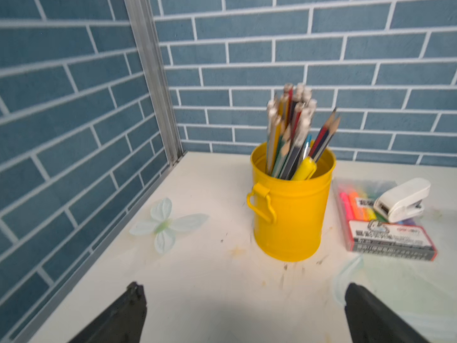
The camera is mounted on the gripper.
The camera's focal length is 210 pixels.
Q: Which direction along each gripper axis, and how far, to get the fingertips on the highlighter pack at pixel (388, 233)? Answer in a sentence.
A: It's 18.1 cm right, 10.1 cm down and 14.1 cm forward in the gripper's frame.
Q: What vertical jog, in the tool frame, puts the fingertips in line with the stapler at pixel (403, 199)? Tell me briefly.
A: Shift 6.6 cm down.
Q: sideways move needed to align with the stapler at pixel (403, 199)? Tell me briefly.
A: For the stapler at pixel (403, 199): 20.0 cm right.
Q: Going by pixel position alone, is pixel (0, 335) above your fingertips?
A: No.
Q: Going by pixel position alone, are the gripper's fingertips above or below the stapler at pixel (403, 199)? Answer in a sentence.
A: In the image, the gripper's fingertips are below the stapler at pixel (403, 199).
